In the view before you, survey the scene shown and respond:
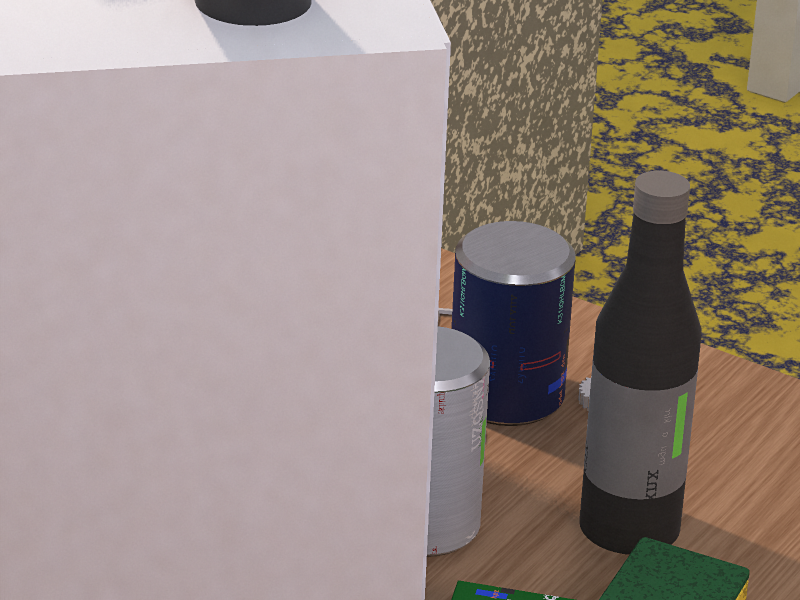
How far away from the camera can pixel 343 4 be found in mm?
1210

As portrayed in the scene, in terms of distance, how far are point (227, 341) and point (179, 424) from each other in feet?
0.165

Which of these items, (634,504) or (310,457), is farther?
(634,504)

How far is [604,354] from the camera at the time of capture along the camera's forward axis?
1475 millimetres

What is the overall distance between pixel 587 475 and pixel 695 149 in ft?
6.748

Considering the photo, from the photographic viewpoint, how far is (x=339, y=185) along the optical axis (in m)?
1.199

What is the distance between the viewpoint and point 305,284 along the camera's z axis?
4.011 feet

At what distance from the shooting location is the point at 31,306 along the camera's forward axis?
1200 millimetres

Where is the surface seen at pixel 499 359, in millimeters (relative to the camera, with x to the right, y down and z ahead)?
(61, 37, 1611)

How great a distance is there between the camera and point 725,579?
145.5cm

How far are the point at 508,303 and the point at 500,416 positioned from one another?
8.3cm

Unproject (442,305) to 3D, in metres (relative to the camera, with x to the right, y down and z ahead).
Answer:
(0.029, 0.004, 1.761)

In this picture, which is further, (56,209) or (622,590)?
(622,590)

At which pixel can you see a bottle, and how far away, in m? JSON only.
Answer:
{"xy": [643, 380], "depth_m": 1.467}

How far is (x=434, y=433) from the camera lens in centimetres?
147.2

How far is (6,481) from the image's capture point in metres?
1.247

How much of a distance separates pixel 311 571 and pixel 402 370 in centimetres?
12.3

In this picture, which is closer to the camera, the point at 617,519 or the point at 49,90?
the point at 49,90
